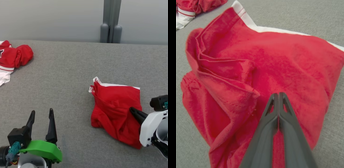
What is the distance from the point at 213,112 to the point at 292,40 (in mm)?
102

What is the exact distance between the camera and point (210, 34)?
0.146 m

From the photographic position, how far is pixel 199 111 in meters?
0.129

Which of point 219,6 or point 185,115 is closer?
point 185,115

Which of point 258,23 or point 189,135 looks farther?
point 258,23

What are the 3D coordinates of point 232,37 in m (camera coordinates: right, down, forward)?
(-0.032, -0.054, 0.156)

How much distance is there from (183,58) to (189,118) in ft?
0.493

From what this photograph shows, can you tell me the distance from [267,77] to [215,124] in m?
0.064

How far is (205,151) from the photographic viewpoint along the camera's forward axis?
16.4cm

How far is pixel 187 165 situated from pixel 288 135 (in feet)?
0.543

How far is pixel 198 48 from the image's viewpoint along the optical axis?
0.130m

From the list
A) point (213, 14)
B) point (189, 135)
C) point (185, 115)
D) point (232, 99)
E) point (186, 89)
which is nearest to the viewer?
point (232, 99)

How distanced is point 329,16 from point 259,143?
0.244m

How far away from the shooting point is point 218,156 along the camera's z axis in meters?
0.116

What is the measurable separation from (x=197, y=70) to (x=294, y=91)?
8.6 centimetres

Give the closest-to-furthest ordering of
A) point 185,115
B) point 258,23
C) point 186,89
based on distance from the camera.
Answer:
1. point 186,89
2. point 185,115
3. point 258,23

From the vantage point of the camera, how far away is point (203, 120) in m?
0.126

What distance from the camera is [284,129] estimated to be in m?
0.070

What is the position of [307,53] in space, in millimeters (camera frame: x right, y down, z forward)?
(46, -29, 119)

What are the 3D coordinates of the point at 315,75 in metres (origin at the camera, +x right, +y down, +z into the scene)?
(0.051, -0.008, 0.111)

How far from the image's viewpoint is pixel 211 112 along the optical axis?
120mm

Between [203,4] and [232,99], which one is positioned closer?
[232,99]

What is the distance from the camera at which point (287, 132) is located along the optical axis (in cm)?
6.7
